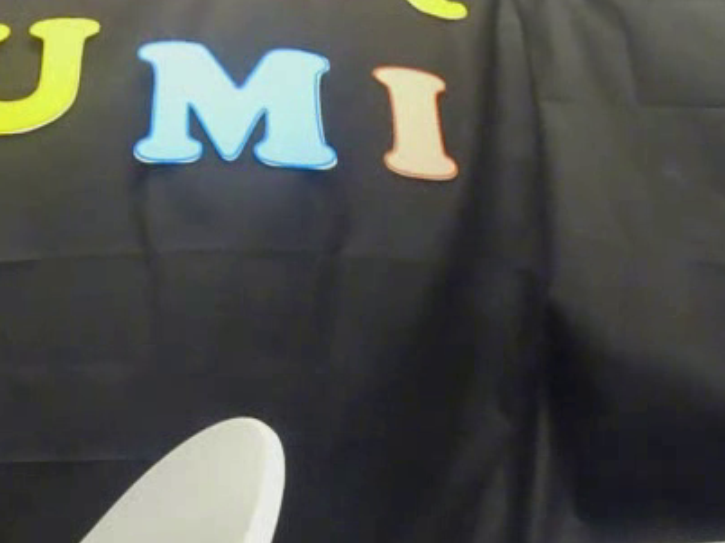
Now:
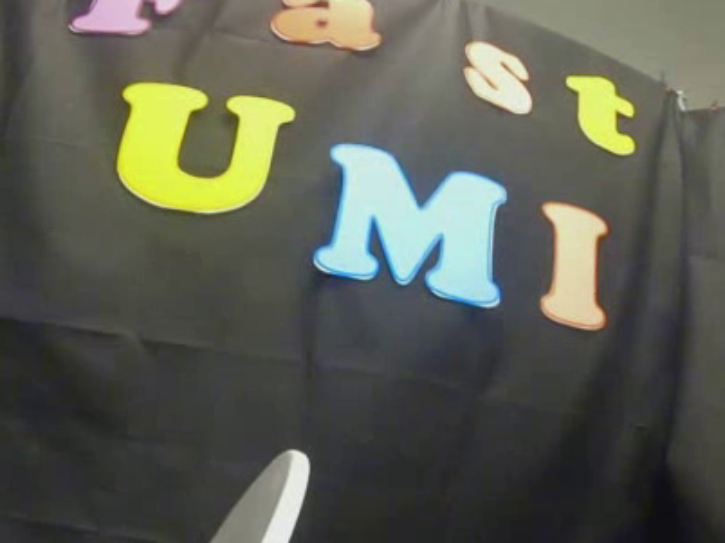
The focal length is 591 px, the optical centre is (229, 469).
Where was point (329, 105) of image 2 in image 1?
[134, 13]
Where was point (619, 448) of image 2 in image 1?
[499, 298]
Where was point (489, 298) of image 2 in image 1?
[326, 160]
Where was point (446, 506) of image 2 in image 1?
[324, 378]
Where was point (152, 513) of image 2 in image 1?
[22, 436]
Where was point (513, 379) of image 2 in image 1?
[367, 236]
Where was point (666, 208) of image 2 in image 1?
[509, 64]
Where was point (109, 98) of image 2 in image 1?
out of view
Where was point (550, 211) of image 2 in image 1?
[382, 75]
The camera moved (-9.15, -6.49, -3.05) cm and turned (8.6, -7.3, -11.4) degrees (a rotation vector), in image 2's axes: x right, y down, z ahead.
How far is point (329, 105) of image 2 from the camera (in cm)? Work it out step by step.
In image 1: (134, 13)
Lens distortion: too large to triangulate
Estimated depth ≈ 99.8 cm
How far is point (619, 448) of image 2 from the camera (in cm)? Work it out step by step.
In image 1: (499, 298)
Lens distortion: too large to triangulate
Estimated depth ≈ 109.9 cm
